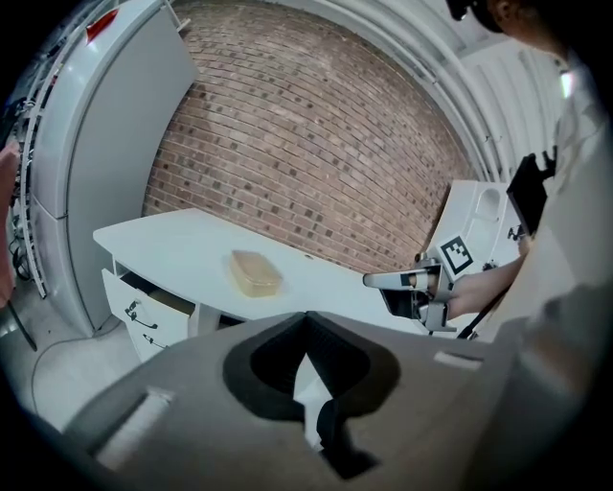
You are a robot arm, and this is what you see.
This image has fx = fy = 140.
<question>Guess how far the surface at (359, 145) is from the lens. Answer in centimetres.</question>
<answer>78.7 centimetres</answer>
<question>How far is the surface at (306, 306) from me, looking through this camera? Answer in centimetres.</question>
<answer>39.6 centimetres</answer>
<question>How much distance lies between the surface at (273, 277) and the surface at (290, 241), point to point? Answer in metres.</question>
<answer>0.529 metres</answer>
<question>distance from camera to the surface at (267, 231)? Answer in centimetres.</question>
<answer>84.4 centimetres</answer>
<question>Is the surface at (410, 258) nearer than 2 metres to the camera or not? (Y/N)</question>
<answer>Y</answer>
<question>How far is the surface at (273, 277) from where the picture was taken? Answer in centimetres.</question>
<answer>37.2 centimetres</answer>
